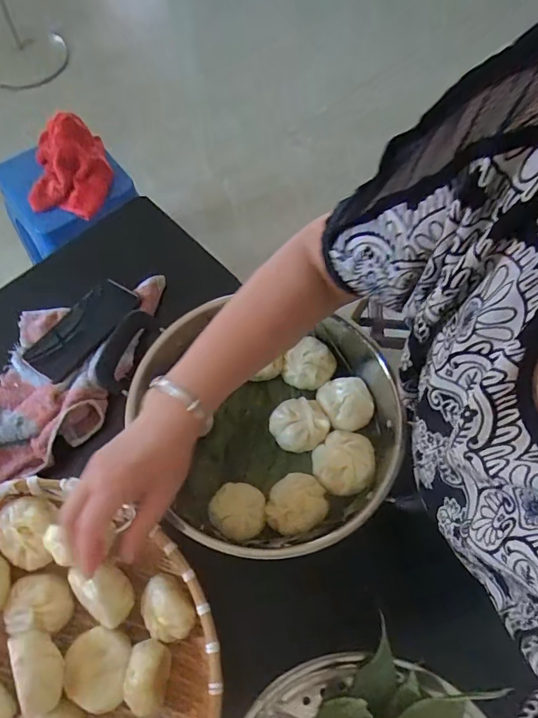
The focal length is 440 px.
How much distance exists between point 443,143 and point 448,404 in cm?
16.3

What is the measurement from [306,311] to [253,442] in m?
0.209

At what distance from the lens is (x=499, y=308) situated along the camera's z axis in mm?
258

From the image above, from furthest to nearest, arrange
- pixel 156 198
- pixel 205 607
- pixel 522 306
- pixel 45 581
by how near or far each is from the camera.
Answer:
pixel 156 198 > pixel 45 581 > pixel 205 607 > pixel 522 306

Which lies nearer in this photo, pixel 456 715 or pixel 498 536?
pixel 498 536

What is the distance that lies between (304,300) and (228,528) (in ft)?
0.848

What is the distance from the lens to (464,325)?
0.956ft

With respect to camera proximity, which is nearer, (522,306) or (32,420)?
(522,306)

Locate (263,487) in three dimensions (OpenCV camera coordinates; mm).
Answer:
(-7, 160, 529)

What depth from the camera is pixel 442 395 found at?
32.1 centimetres

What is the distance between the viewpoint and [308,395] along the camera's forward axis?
1.864ft

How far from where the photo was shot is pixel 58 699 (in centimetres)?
38.0

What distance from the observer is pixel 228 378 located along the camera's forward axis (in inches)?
15.81

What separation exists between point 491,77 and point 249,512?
41.1 cm

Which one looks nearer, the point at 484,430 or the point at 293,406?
the point at 484,430

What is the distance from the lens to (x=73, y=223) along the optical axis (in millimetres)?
1160

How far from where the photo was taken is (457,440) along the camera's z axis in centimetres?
27.2

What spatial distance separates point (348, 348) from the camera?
580 millimetres

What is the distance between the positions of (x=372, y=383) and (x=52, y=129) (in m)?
1.141

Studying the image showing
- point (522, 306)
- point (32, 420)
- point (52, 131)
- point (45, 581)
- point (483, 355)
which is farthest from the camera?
point (52, 131)

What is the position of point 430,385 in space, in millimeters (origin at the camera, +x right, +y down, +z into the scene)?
(117, 21, 330)

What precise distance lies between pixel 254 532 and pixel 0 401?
14.66 inches

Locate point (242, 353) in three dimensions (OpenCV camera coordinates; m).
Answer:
(-0.025, -0.003, 0.408)
